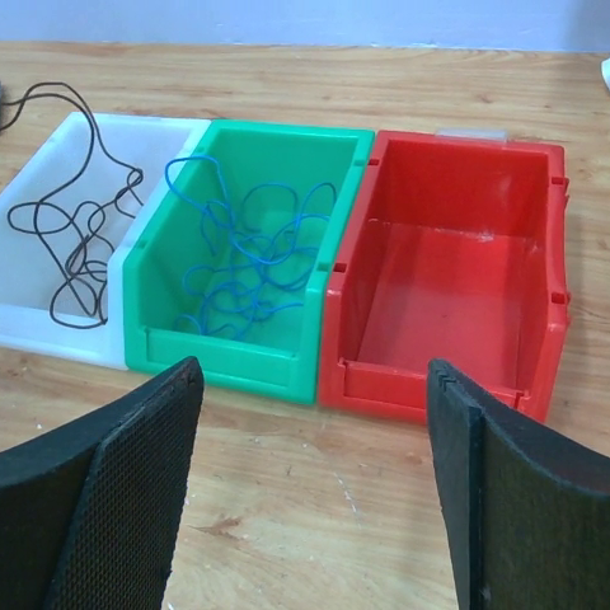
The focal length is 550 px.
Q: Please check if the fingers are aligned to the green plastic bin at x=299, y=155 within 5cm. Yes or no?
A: no
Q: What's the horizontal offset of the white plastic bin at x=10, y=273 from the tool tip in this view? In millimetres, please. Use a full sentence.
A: The side offset from the fingertips to the white plastic bin at x=10, y=273 works out to 220mm left.
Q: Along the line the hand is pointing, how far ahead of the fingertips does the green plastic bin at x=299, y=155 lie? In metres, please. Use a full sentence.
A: For the fingertips to be even with the green plastic bin at x=299, y=155, the arm must advance 0.248m.
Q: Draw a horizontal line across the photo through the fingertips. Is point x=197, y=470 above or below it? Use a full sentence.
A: Point x=197, y=470 appears below the fingertips in the photo.
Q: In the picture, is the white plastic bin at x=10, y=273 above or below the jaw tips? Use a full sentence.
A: In the picture, the white plastic bin at x=10, y=273 is above the jaw tips.
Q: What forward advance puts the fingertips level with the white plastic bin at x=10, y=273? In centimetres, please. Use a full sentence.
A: Along the gripper's pointing direction, the white plastic bin at x=10, y=273 lies ahead of the fingertips by 17.5cm.
